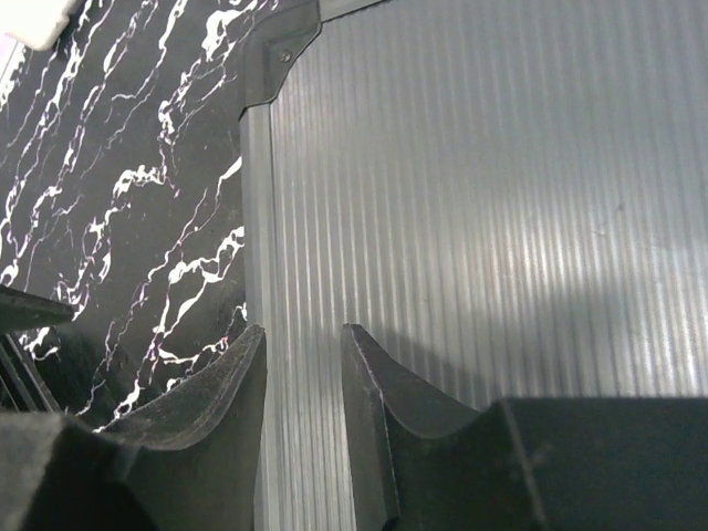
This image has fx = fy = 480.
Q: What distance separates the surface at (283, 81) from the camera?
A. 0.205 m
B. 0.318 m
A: A
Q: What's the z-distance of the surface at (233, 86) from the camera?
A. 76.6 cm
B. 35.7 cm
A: B
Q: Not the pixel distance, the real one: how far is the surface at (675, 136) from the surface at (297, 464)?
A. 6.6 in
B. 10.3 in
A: A
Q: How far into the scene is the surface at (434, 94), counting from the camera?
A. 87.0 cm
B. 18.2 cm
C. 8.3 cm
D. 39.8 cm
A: B
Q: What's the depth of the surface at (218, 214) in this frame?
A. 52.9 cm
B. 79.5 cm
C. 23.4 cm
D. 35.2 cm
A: D
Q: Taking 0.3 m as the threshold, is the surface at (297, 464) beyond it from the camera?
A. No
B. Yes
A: A
